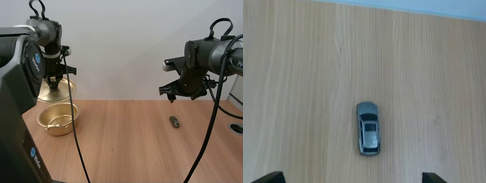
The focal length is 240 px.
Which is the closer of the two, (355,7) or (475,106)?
(475,106)

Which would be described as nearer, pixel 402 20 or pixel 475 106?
pixel 475 106

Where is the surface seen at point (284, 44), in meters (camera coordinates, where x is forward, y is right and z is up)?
(0.336, -0.104, 0.061)

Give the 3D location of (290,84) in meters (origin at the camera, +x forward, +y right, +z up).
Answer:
(0.317, -0.093, 0.008)

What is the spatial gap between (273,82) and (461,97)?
0.253 meters

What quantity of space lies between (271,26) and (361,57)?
0.413 ft

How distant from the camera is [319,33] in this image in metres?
0.348

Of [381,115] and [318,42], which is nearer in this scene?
[381,115]

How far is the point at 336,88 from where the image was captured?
1.060 feet

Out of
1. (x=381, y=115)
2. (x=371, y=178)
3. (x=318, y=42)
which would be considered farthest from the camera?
(x=318, y=42)

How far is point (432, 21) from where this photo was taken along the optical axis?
0.380m

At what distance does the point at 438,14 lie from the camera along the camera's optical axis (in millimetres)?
386

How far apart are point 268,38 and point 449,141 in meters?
0.275

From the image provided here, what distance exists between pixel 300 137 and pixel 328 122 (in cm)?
3.8

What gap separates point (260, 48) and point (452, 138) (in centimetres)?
27.9

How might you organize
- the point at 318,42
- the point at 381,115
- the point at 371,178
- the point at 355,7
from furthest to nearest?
the point at 355,7
the point at 318,42
the point at 381,115
the point at 371,178

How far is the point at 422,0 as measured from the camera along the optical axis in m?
0.360

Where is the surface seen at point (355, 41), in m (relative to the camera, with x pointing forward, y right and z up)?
(0.351, -0.012, 0.069)

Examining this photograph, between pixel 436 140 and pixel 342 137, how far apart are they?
0.404ft

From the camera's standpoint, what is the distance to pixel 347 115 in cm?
31.2

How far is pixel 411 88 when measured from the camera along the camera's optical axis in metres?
0.336

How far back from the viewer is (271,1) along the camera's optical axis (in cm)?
35.6

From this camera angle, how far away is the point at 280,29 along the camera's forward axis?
0.343m
